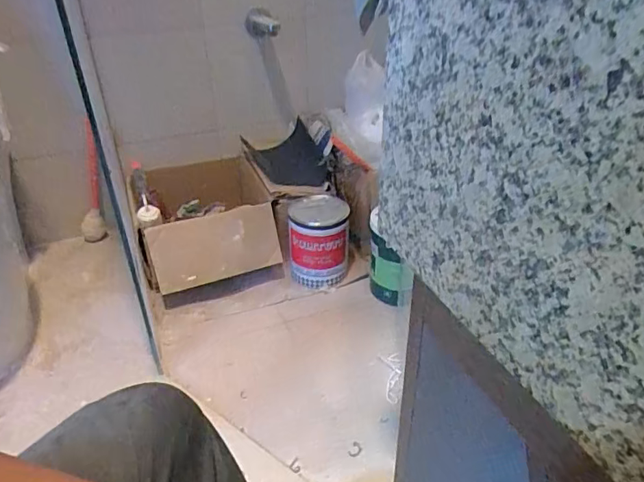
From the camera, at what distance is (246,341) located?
49.70 inches

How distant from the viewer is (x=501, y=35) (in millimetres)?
218

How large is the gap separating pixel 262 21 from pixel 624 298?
139.4cm

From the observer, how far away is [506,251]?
247 millimetres

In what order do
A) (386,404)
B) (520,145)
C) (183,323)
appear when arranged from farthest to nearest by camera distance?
(183,323) > (386,404) > (520,145)

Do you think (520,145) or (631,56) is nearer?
(631,56)

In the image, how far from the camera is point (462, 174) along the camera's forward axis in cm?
26.6

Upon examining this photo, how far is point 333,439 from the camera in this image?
1.016 meters

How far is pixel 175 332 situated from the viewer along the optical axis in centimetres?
129.7

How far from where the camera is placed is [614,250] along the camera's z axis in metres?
0.189

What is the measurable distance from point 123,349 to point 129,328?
2.41 inches

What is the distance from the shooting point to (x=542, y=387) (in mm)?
245

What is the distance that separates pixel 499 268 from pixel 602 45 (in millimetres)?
115

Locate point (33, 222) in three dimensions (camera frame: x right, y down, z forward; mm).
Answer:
(-892, -58, 1565)

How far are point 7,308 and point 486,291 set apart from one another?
3.871 ft

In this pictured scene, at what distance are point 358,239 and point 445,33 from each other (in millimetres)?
1310

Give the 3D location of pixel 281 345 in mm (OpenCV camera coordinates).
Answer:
(-100, 261, 1268)

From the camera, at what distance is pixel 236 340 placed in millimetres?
1263

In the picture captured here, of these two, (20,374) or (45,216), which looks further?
(45,216)

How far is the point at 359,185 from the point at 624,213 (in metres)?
1.279

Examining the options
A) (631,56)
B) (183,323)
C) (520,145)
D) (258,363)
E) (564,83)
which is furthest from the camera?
(183,323)

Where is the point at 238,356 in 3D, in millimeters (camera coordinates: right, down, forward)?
(-202, 277, 1218)

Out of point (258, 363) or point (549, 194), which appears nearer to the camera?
point (549, 194)
